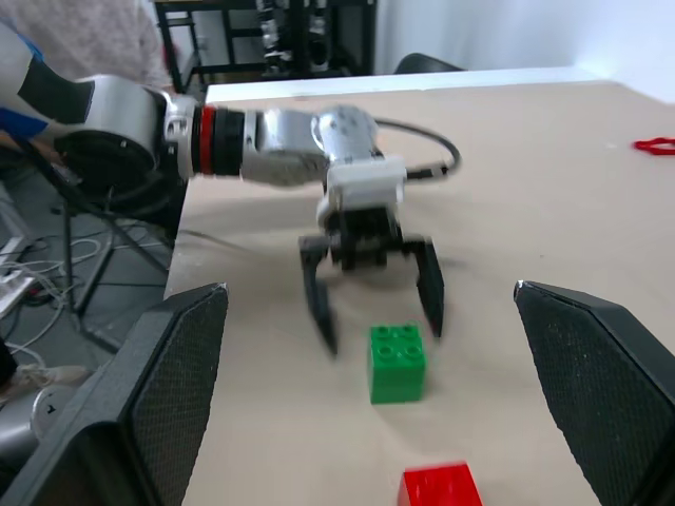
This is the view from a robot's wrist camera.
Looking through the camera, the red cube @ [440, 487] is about 17.5 cm away.
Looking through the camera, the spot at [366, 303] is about 31.5 cm away.
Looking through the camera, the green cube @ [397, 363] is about 22.6 cm away.
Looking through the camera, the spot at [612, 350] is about 6.7 cm away.
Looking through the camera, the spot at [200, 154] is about 31.9 cm away.
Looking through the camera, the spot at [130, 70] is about 104.2 cm away.
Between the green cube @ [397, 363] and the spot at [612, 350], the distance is 16.5 cm.
